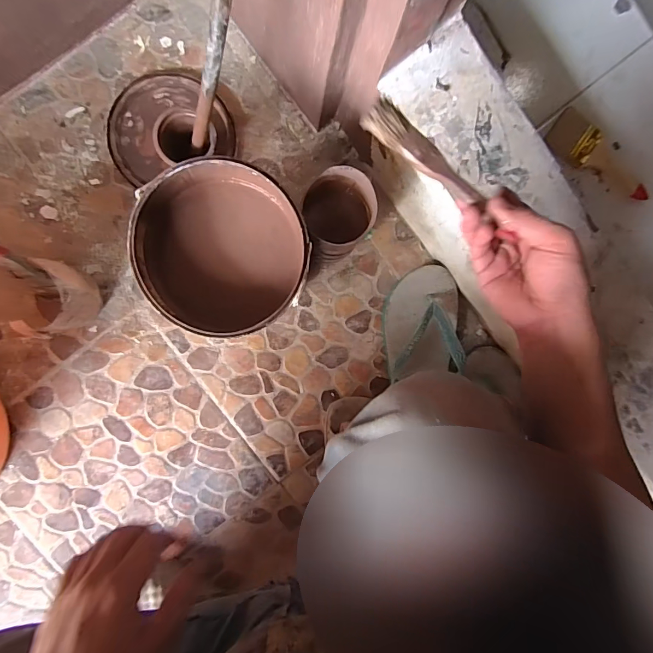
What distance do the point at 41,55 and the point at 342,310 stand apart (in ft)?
1.803

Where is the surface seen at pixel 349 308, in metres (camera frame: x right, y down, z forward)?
(0.034, -0.026, 0.613)

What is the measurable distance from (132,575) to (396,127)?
0.367 metres

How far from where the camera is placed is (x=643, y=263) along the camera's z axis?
620 mm

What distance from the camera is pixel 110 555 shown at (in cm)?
27.0

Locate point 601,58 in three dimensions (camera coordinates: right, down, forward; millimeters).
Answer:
(402, -391, 607)

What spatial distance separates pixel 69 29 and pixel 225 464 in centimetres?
65.5

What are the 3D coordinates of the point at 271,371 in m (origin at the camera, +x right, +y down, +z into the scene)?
(-0.085, 0.071, 0.606)

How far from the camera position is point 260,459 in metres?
0.608

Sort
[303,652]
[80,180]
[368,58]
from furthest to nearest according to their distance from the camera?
[80,180], [368,58], [303,652]

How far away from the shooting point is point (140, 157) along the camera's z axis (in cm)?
58.5

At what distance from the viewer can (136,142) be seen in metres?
0.584

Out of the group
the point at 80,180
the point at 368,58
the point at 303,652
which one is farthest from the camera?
the point at 80,180

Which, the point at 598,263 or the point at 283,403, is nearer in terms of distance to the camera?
the point at 598,263

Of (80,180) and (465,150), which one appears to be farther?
(80,180)

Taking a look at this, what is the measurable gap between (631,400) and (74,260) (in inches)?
30.49

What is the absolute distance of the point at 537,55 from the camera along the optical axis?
0.608 m

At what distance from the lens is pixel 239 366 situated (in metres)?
0.600

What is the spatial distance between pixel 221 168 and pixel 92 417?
0.415m

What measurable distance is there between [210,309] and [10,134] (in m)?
0.413

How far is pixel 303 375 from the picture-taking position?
611mm

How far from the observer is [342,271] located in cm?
61.2
